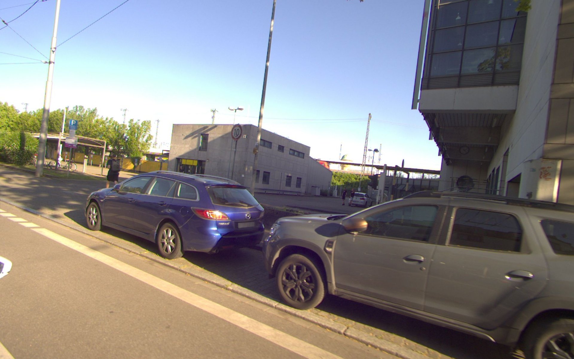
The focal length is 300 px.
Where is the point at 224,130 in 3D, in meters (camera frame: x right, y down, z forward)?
(-6.90, -5.89, 31.90)

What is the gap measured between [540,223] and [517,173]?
917 centimetres

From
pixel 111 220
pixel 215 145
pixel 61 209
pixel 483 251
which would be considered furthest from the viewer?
pixel 215 145

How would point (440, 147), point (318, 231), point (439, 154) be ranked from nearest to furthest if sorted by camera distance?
point (318, 231) < point (440, 147) < point (439, 154)

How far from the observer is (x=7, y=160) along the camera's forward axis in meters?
22.2

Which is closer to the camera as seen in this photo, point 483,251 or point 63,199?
point 483,251

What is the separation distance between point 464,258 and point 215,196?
378cm

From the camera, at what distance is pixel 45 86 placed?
55.2 ft

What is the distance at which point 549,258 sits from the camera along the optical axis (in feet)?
8.79

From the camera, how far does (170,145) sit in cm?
3637

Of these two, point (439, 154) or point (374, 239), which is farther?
point (439, 154)

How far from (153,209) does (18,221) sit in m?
3.95

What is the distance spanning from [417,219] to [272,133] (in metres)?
30.9

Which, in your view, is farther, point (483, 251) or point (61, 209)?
point (61, 209)

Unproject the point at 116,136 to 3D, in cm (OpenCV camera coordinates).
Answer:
(-2810, -798, 4820)

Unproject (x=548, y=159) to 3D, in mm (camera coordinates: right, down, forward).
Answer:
(5789, -589, 6558)

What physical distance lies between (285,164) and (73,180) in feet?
74.7

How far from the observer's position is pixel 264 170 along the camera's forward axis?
108 feet

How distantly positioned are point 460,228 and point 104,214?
670 cm

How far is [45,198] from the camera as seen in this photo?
10.4 meters

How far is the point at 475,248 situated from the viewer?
117 inches

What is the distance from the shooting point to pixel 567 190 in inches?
251

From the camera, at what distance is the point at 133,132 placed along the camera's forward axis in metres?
43.7
